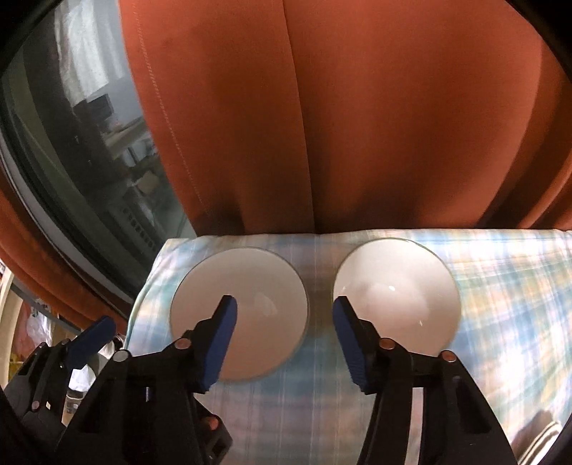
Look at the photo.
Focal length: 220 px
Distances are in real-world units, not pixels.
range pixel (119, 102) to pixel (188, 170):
133.3 cm
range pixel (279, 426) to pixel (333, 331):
11.4 cm
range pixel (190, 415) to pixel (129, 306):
113.2 cm
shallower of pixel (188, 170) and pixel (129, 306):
Pixel (188, 170)
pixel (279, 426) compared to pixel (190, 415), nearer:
Pixel (190, 415)
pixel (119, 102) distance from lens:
85.2 cm
